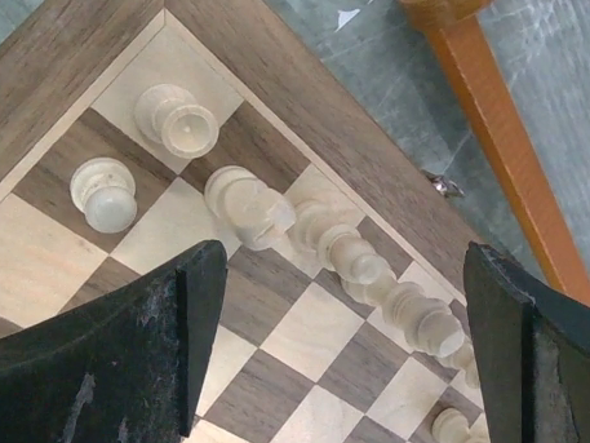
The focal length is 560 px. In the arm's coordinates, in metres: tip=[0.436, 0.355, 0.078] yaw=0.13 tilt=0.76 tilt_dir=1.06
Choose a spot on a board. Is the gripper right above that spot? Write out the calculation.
Board: at (322, 402)
Where the gripper would land: (297, 218)
Offset right in the picture ≈ 0.011 m
Offset up in the picture ≈ -0.080 m
Picture right, in the arm's axes = (cos(yaw), sin(yaw)) = (cos(0.13), sin(0.13)) = (0.992, 0.130)
Picture up, in the arm's axes = (-sin(yaw), cos(yaw)) = (-0.130, 0.992)
Move = offset right · picture right + offset up · picture up = 0.011 · (0.992, 0.130) + (-0.080) · (-0.130, 0.992) = (0.021, -0.078) m
New position = tip + move = (0.436, 0.355) + (0.021, -0.078) = (0.457, 0.277) m
Distance to move = √(0.021² + (-0.078)²) = 0.081 m
Lined up (within 0.02 m)? 0.081 ≥ 0.02, so no
